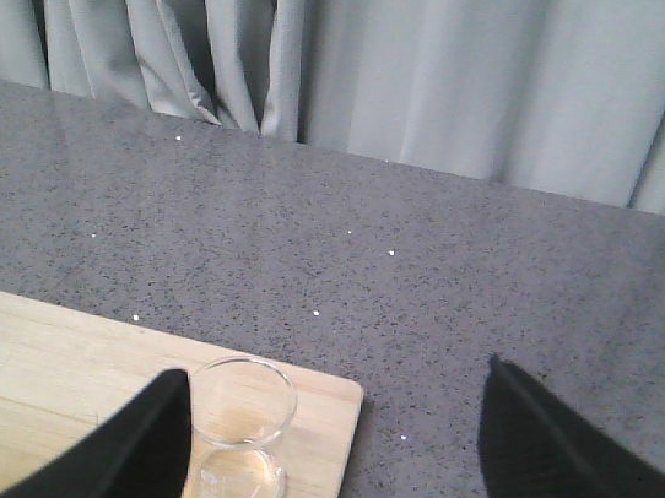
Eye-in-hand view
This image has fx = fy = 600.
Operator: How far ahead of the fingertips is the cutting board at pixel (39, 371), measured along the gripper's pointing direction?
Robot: 0.190 metres
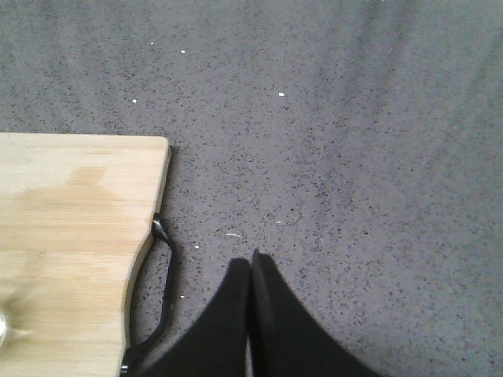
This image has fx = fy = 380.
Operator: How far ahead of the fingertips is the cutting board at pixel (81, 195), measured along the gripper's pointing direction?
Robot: 0.176 metres
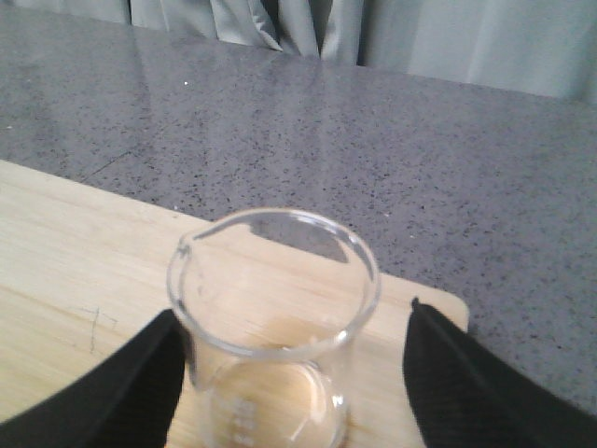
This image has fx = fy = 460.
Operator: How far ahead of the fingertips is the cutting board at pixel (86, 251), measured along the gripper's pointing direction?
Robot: 0.081 metres
